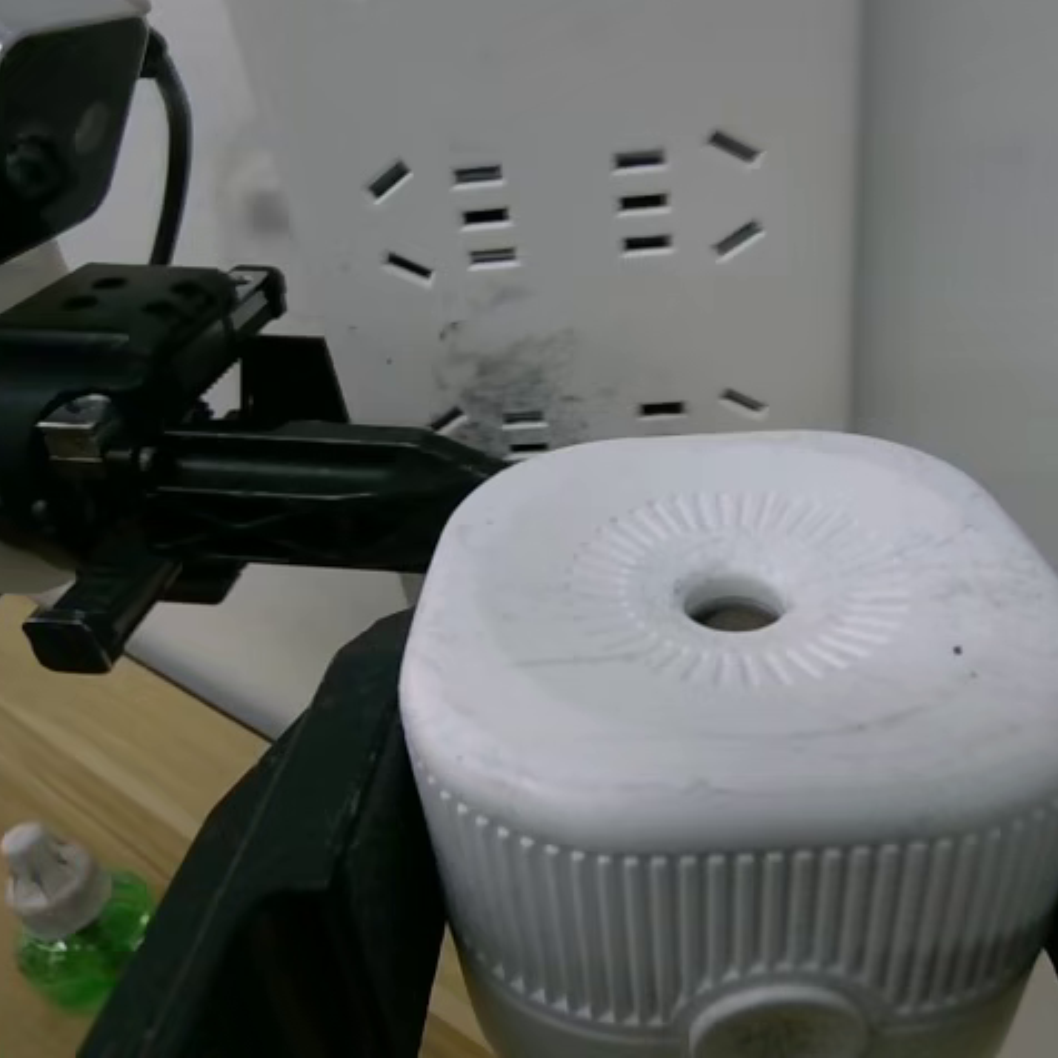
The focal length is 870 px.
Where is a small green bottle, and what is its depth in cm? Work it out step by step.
Pixel: (83, 914)
Edges: (25, 977), (90, 856)
Apparent size = sqrt((90 - 25)**2 + (977 - 856)**2) = 137 px
Actual size ~ 4.6 cm
Distance = focal length * actual size / apparent size = 870 * 4.6 / 137 = 29.2 cm
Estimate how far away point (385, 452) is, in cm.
13.5
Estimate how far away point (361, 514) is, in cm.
13.7
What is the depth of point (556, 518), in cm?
8.2
